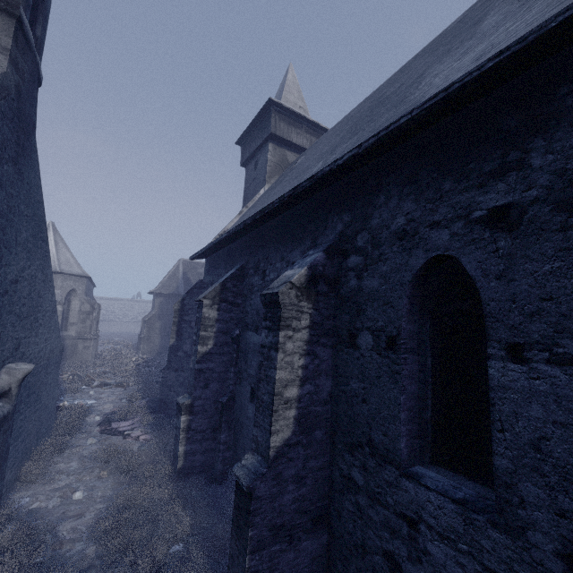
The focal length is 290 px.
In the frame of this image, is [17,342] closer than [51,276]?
Yes

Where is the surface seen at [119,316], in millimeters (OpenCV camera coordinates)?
(-43310, 7780, 74312)

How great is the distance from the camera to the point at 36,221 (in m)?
6.89

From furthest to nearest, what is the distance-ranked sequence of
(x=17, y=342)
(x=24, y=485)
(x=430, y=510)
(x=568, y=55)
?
(x=24, y=485)
(x=17, y=342)
(x=430, y=510)
(x=568, y=55)

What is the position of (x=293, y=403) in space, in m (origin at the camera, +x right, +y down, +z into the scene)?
(0.11, 1.84, 4.51)

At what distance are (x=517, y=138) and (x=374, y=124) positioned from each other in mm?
3204

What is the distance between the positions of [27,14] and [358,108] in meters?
9.02

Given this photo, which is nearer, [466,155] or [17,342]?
[466,155]

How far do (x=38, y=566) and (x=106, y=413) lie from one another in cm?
894

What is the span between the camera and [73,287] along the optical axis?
24.0m

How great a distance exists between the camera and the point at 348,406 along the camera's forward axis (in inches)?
177

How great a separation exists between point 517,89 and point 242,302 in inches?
289

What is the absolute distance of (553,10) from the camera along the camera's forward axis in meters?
2.93

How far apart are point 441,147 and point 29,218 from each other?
27.1 feet

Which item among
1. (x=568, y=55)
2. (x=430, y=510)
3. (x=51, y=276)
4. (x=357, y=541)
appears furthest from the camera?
(x=51, y=276)

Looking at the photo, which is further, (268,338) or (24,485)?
(24,485)

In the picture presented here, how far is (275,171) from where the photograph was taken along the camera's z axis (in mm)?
14781

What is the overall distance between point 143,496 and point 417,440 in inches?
251

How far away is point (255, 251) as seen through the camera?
832 centimetres

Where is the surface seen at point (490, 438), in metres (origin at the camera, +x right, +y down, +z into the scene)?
(2.23, 1.66, 3.14)

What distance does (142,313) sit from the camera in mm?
78125

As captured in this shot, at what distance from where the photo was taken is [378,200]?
4.46m

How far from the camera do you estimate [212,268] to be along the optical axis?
11961 mm
